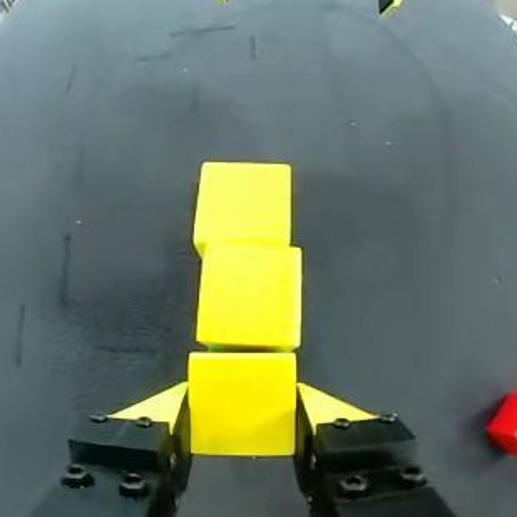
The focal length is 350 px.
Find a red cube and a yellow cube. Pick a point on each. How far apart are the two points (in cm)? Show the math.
Red cube: pixel (514, 419), depth ≈ 14.0 cm
Yellow cube: pixel (246, 198), depth ≈ 11.4 cm
Difference across the image ≈ 19.1 cm
Depth difference = 14.0 − 11.4 = 2.6 cm
Straight-line distance = √(difference across the image² + depth difference²) = √(19.1² + 2.6²) = 19.3 cm
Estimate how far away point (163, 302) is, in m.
0.194
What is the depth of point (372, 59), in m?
0.251
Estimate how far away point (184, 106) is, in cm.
24.0
